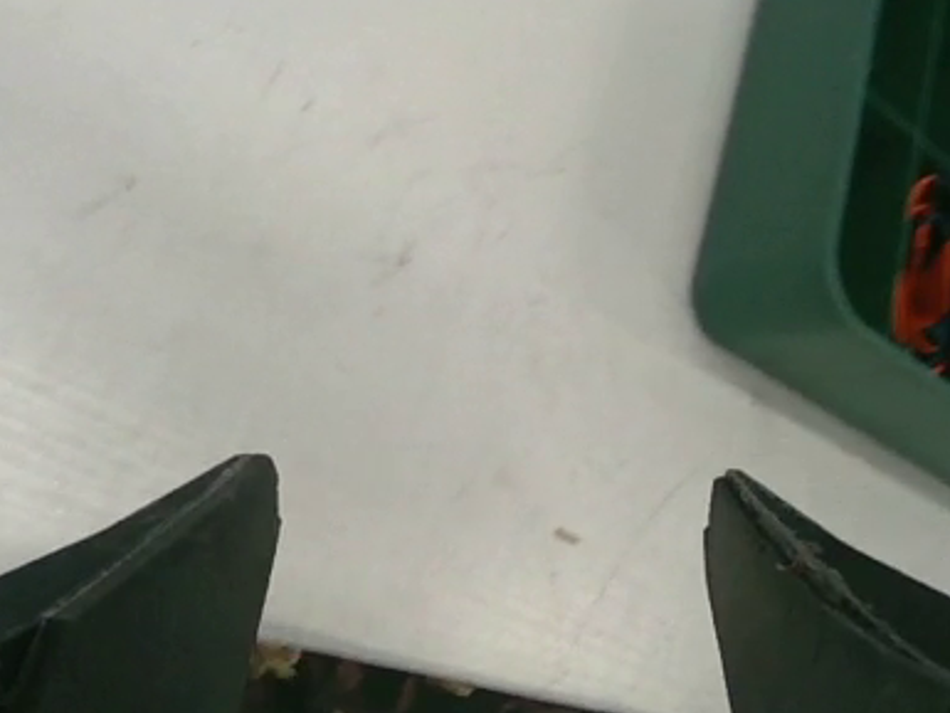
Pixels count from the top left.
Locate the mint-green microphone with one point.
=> mint-green microphone not found
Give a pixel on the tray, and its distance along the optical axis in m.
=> <798, 240>, 0.38 m
